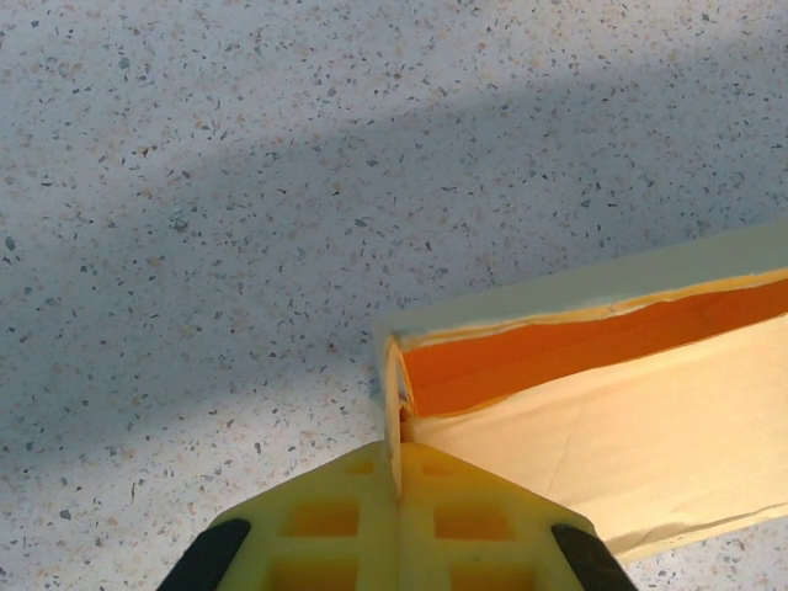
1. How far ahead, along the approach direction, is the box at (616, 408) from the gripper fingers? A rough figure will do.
approximately 0.06 m
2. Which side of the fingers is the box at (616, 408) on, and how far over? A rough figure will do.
0.07 m to the right
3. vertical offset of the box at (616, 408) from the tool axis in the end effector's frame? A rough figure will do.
0.03 m down
